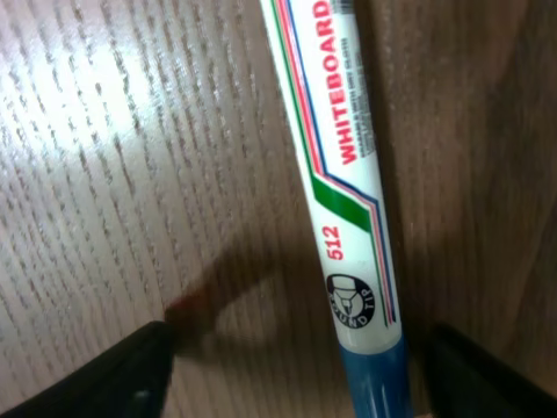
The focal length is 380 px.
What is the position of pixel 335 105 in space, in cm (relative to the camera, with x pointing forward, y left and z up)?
(6.3, -1.0, 1.7)

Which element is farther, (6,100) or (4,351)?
(4,351)

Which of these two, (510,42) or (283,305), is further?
(283,305)

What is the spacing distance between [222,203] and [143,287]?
0.099 feet

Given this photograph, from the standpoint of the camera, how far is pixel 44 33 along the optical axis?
76 millimetres

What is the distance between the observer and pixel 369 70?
2.93 inches

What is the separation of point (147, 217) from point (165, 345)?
3.3 centimetres

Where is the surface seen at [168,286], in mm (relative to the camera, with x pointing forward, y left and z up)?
(94, 27, -19)

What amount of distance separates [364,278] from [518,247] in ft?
0.131

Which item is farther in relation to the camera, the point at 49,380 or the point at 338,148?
the point at 49,380

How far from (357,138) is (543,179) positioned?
0.153 ft

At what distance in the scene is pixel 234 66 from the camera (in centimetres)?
7.6

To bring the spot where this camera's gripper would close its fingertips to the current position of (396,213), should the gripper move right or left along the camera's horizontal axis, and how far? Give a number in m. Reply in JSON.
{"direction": "right", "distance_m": 0.023}

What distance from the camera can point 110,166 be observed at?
0.277ft

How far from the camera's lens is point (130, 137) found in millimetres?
82

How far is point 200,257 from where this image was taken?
0.297 feet

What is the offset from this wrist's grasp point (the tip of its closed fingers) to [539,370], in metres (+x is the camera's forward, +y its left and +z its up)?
(0.001, -0.066, -0.009)

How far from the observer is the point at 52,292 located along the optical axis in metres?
0.096

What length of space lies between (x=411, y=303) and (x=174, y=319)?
5.9 centimetres

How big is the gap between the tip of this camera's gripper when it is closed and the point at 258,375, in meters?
0.015

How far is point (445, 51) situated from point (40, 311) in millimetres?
113

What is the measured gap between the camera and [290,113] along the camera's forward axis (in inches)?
2.61

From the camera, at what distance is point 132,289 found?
9.5 centimetres

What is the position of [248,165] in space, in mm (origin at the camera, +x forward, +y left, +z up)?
(82, 6, 9)
